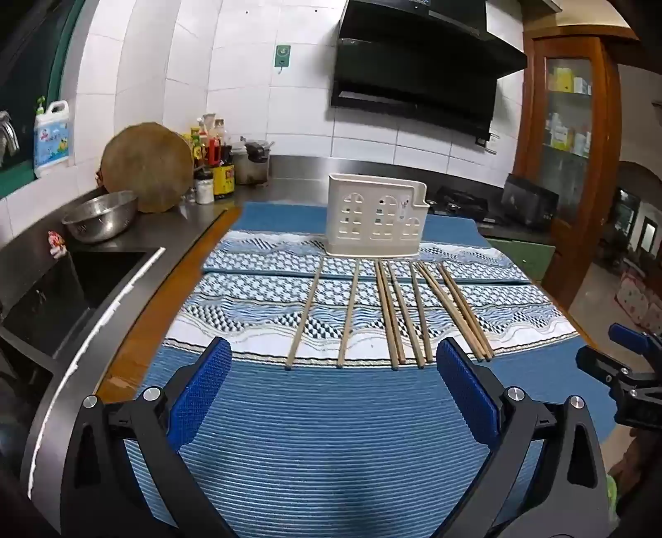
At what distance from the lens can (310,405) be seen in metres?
0.22

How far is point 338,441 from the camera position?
7.29 inches

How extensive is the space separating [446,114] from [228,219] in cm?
116.8

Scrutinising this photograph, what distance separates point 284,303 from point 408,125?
120.0 cm

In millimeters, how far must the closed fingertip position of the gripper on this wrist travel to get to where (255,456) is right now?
141

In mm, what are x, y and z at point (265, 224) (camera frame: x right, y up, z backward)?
(-160, 102, -584)

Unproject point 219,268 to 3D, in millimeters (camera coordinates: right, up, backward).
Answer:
(-190, -1, -397)

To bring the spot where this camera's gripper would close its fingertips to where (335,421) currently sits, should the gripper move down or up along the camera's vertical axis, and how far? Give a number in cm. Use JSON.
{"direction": "down", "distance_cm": 10.6}

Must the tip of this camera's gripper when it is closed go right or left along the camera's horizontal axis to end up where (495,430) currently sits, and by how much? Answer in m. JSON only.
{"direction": "right", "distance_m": 0.047}

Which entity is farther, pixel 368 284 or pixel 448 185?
pixel 448 185

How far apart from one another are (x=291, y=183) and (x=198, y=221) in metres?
0.57

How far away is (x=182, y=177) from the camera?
64.5 centimetres

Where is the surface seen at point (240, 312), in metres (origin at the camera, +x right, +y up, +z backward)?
(-0.123, -0.059, -0.317)

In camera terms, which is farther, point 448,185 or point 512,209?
point 448,185

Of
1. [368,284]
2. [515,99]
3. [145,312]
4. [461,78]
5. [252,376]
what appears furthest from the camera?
[515,99]

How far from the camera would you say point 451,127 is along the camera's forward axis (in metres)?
1.09

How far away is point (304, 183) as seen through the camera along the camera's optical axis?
1118 mm

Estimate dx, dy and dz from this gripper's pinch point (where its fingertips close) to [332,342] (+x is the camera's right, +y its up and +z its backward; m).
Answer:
(-0.001, -0.052, -0.157)

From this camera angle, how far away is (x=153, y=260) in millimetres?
433

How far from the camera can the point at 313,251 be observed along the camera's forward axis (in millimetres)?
477

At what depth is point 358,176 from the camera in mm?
459

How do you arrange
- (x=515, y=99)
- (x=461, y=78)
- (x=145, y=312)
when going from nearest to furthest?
(x=145, y=312) < (x=461, y=78) < (x=515, y=99)

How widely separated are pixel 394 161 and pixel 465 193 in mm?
410

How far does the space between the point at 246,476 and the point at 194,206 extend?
810 millimetres

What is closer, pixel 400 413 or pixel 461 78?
pixel 400 413

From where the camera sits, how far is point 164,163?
1.990ft

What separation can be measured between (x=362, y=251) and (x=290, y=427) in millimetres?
343
